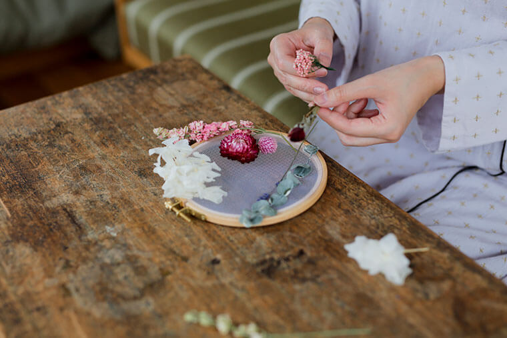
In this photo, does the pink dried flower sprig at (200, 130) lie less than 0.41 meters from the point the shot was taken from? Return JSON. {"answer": false}
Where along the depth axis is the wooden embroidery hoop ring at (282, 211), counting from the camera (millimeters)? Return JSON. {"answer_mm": 711}
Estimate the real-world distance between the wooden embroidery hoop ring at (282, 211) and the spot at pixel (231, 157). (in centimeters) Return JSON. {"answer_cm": 10.4}
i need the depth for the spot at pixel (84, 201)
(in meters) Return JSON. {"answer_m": 0.743}
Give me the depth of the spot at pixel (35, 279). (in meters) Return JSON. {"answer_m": 0.665}
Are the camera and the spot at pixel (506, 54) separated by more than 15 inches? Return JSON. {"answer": true}
